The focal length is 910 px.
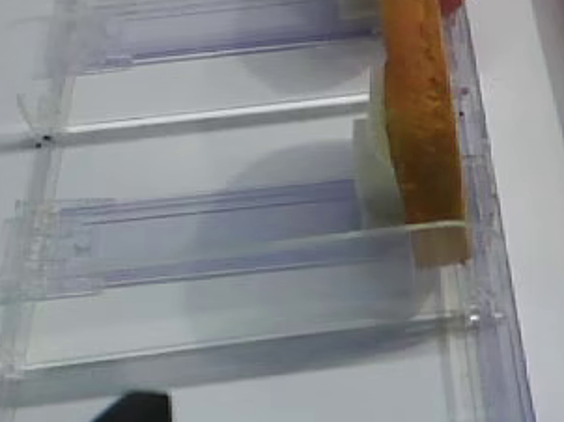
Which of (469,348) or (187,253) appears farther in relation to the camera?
(187,253)

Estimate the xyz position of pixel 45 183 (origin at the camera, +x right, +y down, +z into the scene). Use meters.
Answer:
(-0.094, -0.011, 0.380)

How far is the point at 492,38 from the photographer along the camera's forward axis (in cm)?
38.8

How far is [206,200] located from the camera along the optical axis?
36.1 centimetres

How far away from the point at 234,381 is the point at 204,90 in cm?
13.9

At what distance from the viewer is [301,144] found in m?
0.370

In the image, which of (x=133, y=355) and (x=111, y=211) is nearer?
(x=133, y=355)

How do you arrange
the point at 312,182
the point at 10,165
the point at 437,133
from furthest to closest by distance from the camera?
the point at 10,165 → the point at 312,182 → the point at 437,133

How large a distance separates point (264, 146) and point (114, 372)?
0.355 feet

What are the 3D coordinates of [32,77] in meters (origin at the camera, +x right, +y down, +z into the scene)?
(-0.108, -0.058, 0.419)

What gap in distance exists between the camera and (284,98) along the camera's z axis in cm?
38.7

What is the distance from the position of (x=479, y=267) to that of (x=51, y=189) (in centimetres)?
17.4

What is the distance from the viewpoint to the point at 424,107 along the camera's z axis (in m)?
0.250

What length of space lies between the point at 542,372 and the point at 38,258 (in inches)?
7.55

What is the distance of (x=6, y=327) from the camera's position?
0.342m

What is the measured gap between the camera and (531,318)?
306 millimetres

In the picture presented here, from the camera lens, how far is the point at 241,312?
0.328 meters

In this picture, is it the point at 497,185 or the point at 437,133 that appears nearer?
the point at 437,133

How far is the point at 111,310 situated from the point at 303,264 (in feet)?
0.233

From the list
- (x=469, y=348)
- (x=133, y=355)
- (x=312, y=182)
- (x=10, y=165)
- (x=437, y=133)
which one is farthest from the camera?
(x=10, y=165)

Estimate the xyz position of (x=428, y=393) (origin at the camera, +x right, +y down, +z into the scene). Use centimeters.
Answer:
(4.8, 6.0, 29.6)

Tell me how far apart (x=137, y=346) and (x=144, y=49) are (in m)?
0.151

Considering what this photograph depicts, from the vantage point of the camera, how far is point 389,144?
257 millimetres
